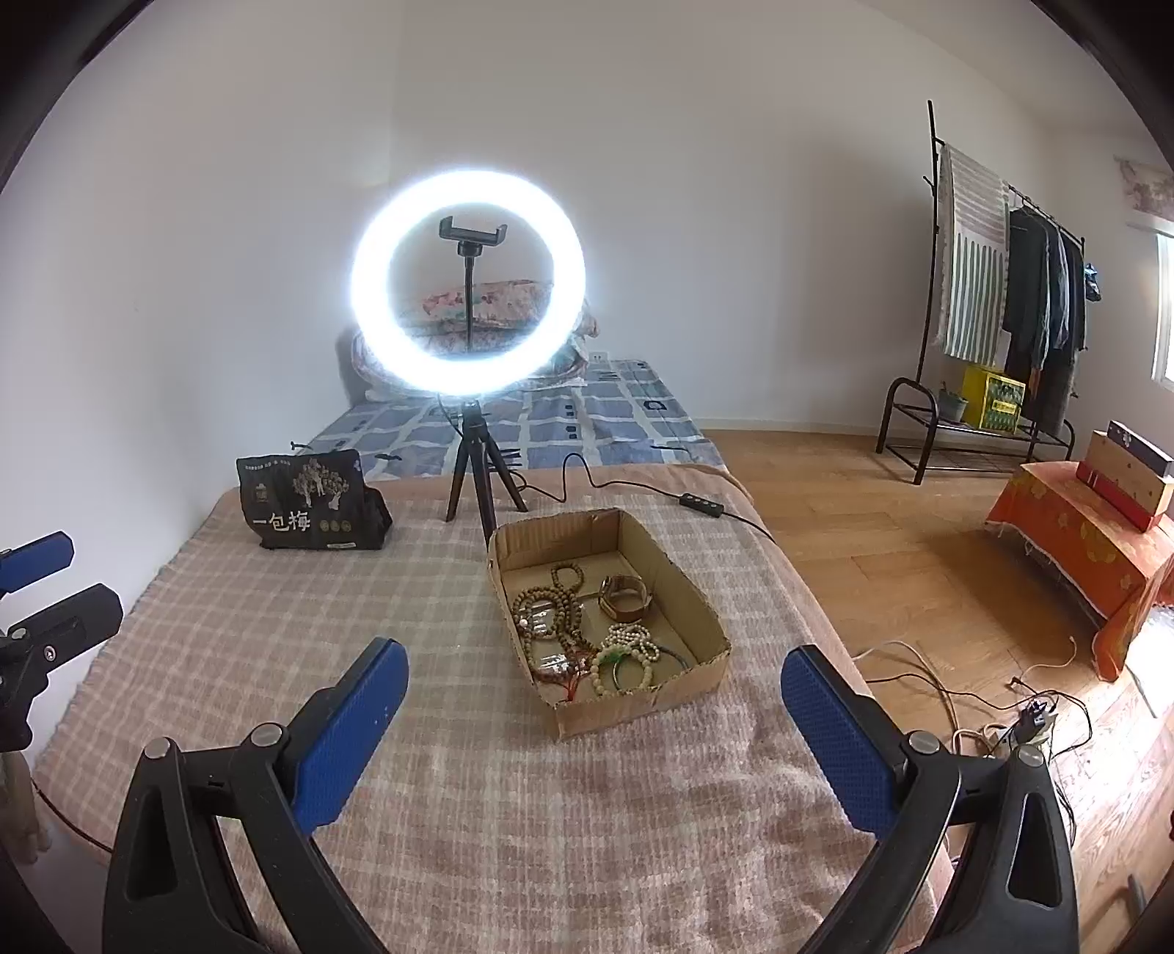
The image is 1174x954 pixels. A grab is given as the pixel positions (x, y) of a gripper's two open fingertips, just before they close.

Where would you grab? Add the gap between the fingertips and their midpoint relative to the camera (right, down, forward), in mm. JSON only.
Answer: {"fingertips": [[504, 650], [588, 628]], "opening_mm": 90, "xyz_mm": [-43, 131, 442]}

